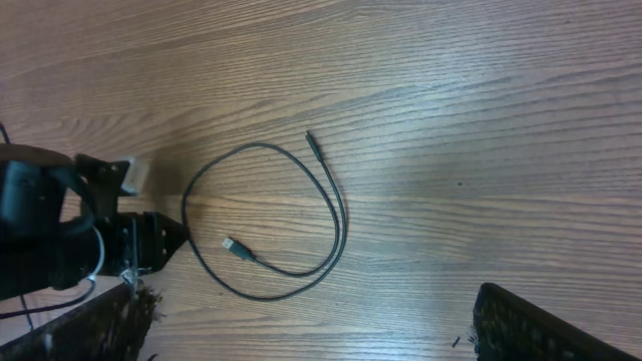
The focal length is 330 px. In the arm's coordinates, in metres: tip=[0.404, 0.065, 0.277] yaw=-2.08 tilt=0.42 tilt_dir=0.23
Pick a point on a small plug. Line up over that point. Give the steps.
Small plug: at (235, 246)
Going straight down, the gripper lands at: (392, 182)
Error right in the picture: about -0.200 m
Error up in the picture: about -0.095 m
Picture right, in the arm's axes = (cos(yaw), sin(yaw)) = (cos(-2.08), sin(-2.08)) = (-0.487, -0.873)
Picture up, in the arm's axes = (-sin(yaw), cos(yaw)) = (0.873, -0.487)
Move = error right * picture right + error up * picture up = -0.200 * (-0.487, -0.873) + (-0.095) * (0.873, -0.487) = (0.014, 0.221) m
Goal = tip + move = (0.404, 0.065) + (0.014, 0.221) = (0.418, 0.286) m
Length of the move = sqrt(0.014^2 + 0.221^2) = 0.221 m
Lined up before the move (within 0.02 m)? 0.221 >= 0.02, so no
